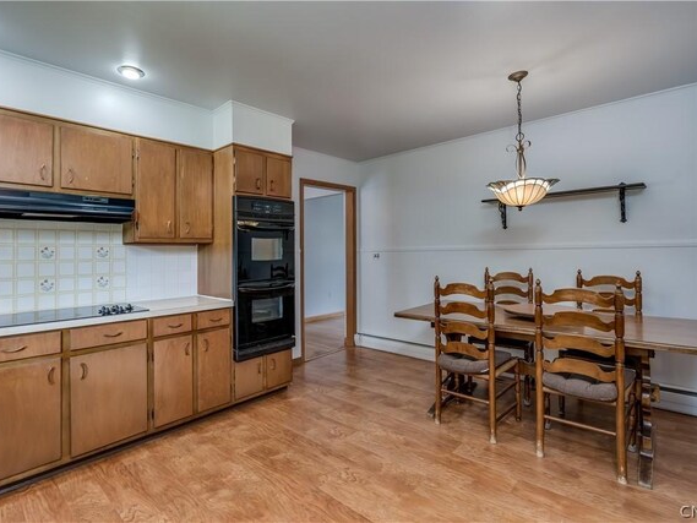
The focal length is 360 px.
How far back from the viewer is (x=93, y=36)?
2.10 m

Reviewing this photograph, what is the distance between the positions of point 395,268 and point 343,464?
2925 mm

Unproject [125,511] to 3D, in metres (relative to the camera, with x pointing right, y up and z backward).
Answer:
(-1.15, -1.29, -1.84)

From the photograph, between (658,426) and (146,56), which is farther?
(658,426)

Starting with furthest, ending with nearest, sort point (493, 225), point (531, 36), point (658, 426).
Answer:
point (493, 225)
point (658, 426)
point (531, 36)

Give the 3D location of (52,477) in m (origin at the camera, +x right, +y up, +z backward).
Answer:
(-1.77, -1.29, -2.11)

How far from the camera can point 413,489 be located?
2045 millimetres

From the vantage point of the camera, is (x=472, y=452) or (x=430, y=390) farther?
(x=430, y=390)

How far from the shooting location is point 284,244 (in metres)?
3.36

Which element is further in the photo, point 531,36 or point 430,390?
point 430,390

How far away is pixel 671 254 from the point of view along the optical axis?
3103 mm

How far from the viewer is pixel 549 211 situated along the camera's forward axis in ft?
12.1

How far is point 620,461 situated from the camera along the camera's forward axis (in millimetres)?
2129

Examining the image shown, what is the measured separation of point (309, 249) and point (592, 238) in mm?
4809

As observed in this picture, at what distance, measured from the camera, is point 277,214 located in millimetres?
3296

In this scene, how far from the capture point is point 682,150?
3053mm

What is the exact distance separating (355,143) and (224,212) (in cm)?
196

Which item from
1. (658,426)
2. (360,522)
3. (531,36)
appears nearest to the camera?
(360,522)

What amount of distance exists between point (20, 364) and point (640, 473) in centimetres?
357

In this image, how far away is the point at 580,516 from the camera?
184cm

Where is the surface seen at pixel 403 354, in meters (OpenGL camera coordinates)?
(0.71, -1.20, -4.73)

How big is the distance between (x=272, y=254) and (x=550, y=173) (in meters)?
2.85

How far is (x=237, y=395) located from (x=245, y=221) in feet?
4.82
